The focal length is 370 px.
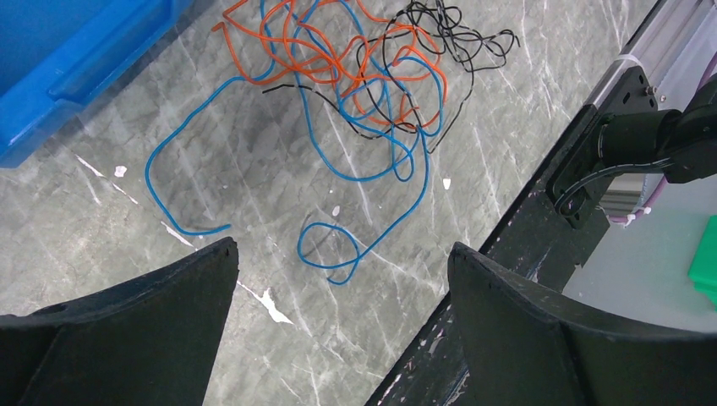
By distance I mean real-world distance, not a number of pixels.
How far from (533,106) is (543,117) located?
1.8 centimetres

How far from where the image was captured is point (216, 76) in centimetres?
23.5

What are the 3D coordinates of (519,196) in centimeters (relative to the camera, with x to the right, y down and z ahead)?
(16.6, -0.9, 37.4)

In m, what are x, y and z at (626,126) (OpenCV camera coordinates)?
(0.270, -0.079, 0.362)

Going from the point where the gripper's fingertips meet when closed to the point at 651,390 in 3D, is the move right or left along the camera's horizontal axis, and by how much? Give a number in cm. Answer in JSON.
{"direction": "right", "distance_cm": 4.7}

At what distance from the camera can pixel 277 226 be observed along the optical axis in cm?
26.1

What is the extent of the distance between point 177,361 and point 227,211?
0.16 m

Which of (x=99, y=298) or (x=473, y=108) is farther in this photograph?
(x=473, y=108)

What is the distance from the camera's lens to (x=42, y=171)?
20.1 centimetres

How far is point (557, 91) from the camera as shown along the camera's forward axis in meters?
0.37

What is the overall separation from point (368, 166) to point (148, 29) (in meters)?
0.17

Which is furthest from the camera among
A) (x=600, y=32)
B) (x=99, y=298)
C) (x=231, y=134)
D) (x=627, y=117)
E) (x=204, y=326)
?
(x=600, y=32)

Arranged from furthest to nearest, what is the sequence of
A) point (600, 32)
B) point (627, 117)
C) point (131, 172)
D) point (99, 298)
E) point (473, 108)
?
1. point (600, 32)
2. point (627, 117)
3. point (473, 108)
4. point (131, 172)
5. point (99, 298)

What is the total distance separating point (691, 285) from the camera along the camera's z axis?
1.713 feet

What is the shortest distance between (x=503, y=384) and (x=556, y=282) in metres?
0.35

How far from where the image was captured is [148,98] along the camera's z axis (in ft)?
0.72

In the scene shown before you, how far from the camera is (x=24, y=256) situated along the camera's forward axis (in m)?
0.20

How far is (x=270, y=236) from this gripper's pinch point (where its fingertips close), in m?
0.12

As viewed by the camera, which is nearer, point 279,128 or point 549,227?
point 279,128

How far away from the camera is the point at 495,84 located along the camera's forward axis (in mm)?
337

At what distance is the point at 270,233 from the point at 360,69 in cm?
13.7

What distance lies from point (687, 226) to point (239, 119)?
1.984ft

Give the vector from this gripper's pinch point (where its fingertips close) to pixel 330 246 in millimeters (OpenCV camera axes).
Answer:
(-15, 14, 130)

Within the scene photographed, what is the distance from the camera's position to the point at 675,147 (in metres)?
0.32

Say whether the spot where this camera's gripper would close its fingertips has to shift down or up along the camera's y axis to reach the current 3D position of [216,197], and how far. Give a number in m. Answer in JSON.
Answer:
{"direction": "up", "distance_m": 0.023}

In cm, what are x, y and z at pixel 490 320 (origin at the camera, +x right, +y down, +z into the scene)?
(3.7, 3.2, 10.0)
